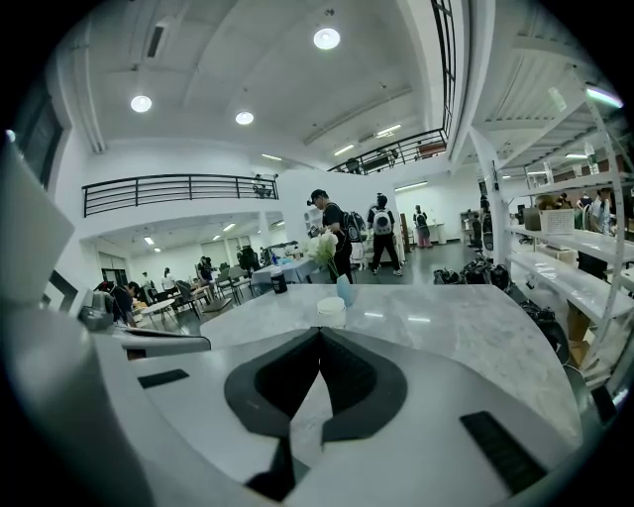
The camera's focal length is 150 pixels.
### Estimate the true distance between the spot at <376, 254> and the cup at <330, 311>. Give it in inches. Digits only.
115.3

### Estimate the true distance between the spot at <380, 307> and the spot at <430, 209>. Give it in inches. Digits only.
204.2

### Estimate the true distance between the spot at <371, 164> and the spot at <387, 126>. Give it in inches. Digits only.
76.9

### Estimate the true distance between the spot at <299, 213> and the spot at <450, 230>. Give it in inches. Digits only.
192.1

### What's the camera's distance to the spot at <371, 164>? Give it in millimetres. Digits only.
4538

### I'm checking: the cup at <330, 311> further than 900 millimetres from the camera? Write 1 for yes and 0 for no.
0

